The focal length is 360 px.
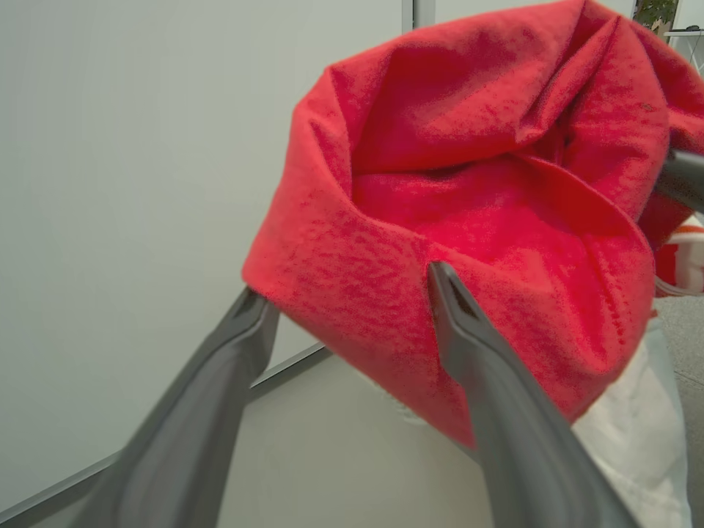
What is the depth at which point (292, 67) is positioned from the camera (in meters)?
0.519

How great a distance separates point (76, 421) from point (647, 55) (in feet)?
2.375

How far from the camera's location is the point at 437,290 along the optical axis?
0.300 feet

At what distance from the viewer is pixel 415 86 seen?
0.112 meters

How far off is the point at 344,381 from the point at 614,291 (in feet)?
2.366

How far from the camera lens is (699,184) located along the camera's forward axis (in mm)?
120

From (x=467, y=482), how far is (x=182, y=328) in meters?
0.526

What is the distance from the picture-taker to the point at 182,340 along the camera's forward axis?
1.894ft

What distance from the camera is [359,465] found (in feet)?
2.032

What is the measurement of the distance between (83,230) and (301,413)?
0.501 meters

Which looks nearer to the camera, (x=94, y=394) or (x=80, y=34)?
(x=80, y=34)

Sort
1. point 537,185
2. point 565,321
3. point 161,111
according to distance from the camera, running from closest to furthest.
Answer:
point 565,321
point 537,185
point 161,111

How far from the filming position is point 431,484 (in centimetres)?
58.8

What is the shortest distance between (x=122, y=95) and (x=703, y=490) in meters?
0.754

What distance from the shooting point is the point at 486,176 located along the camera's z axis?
131 millimetres

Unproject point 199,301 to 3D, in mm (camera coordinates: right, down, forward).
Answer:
(-245, 59, 570)

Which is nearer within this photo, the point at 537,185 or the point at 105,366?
the point at 537,185

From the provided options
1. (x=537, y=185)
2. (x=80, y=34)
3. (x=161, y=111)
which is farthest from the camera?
(x=161, y=111)

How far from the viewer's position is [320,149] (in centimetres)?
9.2

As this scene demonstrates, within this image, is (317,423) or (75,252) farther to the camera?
(317,423)

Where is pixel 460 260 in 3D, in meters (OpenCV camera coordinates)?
(0.031, -0.001, 0.104)

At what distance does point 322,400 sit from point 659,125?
0.723 meters

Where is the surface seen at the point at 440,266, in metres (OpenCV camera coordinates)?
(0.024, 0.001, 0.097)
